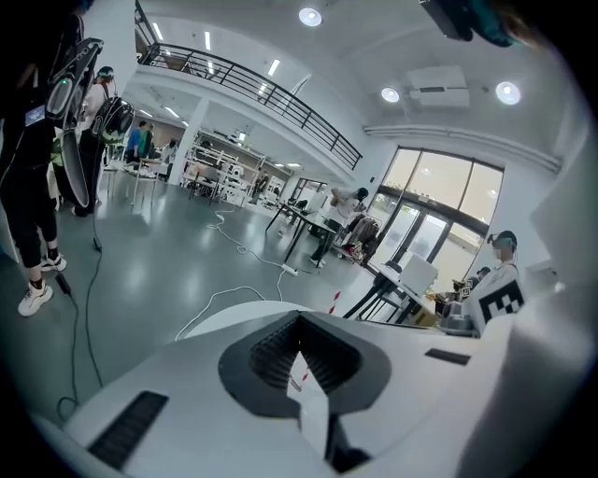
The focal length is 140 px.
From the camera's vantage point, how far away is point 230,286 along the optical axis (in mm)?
1204

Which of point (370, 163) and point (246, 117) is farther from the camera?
point (370, 163)

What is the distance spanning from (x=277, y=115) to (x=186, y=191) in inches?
122.61

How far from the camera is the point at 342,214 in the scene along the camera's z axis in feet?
8.131

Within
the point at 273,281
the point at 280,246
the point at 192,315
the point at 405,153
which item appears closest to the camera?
the point at 192,315

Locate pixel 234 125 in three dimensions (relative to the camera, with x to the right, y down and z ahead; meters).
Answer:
(-2.157, -4.027, 3.854)

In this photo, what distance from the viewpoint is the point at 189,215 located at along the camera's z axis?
79.00 inches

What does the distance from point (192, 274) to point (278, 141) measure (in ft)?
14.657

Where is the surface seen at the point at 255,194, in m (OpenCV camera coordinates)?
(-2.020, -2.264, 6.523)

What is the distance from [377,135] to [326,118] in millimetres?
2057

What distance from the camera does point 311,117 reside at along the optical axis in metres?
3.472

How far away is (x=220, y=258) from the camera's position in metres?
1.501

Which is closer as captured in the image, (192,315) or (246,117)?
(192,315)

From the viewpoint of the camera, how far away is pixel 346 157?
14.814 feet

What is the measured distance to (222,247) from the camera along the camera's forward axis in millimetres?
1694

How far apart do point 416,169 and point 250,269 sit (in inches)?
202.02

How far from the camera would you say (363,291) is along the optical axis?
94.03 inches
